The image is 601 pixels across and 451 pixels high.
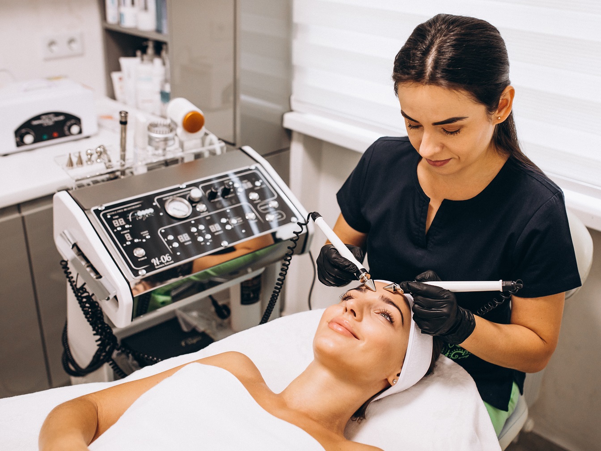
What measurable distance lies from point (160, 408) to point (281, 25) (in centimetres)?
142

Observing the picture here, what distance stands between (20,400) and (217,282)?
0.52m

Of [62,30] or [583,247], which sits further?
[62,30]

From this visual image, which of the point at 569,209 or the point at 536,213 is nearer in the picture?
the point at 536,213

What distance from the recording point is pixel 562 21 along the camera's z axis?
1.36 meters

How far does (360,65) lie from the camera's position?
1.84 meters

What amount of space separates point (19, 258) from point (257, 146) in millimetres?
898

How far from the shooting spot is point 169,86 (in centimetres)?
217

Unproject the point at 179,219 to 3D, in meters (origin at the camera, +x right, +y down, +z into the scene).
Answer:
(-0.32, -0.02, 1.39)

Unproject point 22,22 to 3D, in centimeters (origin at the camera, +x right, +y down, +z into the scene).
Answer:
(-109, -80, 211)

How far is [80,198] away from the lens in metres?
1.34

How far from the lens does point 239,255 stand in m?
1.43

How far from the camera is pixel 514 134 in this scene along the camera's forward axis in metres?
1.19

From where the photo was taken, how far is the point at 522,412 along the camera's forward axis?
53.4 inches

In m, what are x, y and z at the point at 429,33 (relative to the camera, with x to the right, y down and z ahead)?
(0.25, -0.37, 1.04)

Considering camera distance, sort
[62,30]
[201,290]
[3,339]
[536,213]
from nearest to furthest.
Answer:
1. [536,213]
2. [201,290]
3. [3,339]
4. [62,30]

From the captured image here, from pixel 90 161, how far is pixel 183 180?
11.4 inches

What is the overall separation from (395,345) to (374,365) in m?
0.06

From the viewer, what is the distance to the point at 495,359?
1.14 meters

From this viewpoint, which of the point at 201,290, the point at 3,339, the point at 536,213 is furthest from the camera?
the point at 3,339

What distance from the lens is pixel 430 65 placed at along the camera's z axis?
3.28ft

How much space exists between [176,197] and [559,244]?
0.93m
